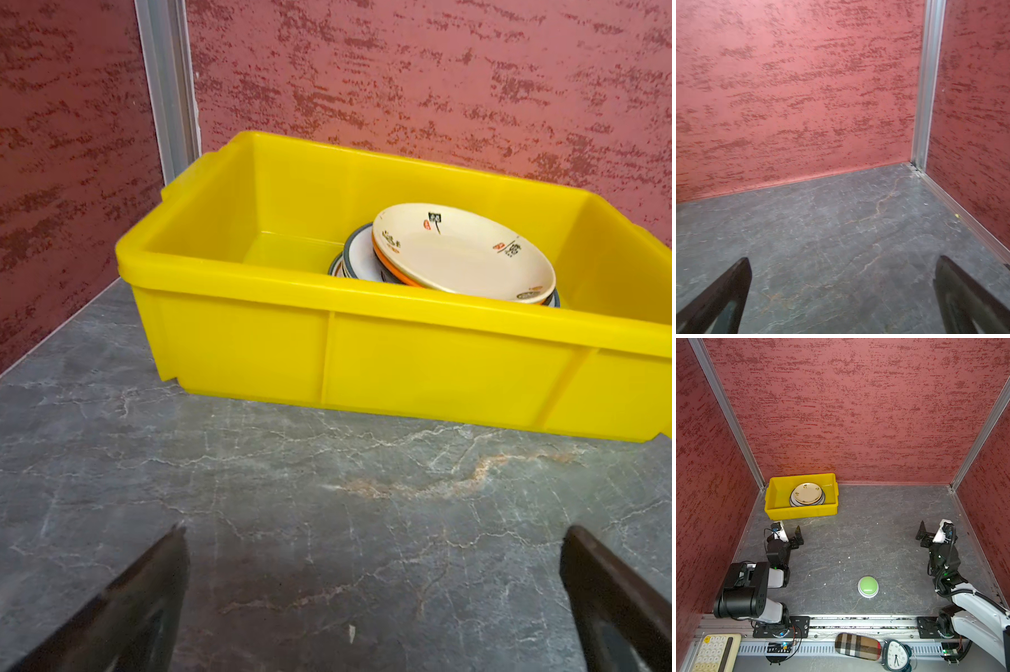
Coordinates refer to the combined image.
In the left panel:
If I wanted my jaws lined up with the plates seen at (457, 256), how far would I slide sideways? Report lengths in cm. Close to 7.6 centimeters right.
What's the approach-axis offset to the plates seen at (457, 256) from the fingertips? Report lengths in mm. 260 millimeters along the approach axis.
